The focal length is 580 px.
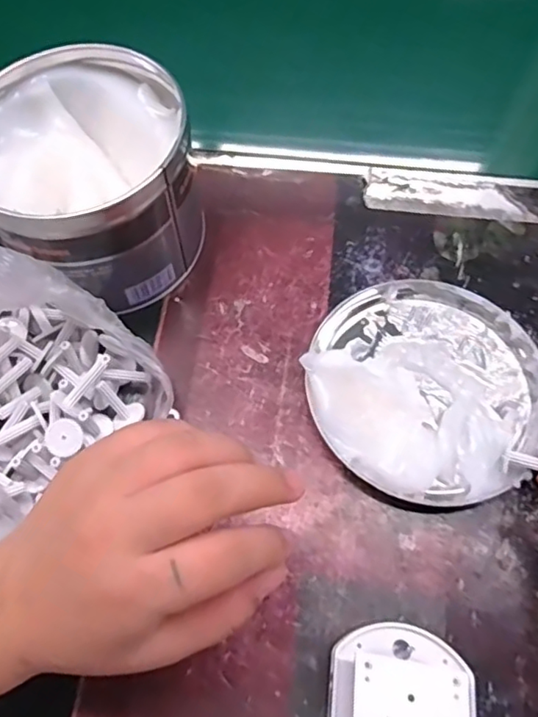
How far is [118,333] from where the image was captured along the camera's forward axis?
0.30 metres

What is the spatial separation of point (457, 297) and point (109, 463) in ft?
0.78

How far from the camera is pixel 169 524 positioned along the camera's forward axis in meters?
0.20

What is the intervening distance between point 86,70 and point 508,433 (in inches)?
12.61

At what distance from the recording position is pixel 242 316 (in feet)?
1.19

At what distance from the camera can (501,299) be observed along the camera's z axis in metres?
0.37

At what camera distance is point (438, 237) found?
1.272ft

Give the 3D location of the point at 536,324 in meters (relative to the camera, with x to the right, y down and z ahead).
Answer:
(0.156, -0.022, 0.362)

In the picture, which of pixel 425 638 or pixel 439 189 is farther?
pixel 439 189

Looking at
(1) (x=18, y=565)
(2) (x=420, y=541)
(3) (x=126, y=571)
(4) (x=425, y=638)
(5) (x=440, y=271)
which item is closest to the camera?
(3) (x=126, y=571)

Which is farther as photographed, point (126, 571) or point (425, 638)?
point (425, 638)

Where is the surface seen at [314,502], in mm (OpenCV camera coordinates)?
(23, 75, 319)

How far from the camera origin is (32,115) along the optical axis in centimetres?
33.2

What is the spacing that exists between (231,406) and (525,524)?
0.532 ft

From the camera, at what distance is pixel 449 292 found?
0.36m

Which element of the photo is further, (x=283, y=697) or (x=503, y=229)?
(x=503, y=229)

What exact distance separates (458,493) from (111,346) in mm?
204

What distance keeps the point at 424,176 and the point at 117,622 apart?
0.34 meters

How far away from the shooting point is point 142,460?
0.701ft

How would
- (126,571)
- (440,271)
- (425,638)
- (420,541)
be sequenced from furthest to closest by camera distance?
(440,271), (420,541), (425,638), (126,571)

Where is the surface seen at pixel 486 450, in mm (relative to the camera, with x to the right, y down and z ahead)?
(113, 47, 325)

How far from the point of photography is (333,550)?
0.31 meters

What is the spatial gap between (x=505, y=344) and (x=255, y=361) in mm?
146
